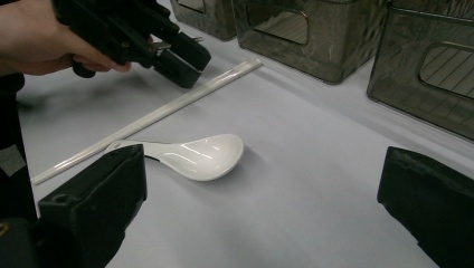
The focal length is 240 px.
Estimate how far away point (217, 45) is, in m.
0.33
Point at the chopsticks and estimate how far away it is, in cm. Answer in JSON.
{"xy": [168, 112], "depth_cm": 24.9}
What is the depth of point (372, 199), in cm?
15.1
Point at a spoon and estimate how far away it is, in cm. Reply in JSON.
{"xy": [207, 153], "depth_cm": 18.4}
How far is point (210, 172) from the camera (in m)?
0.17
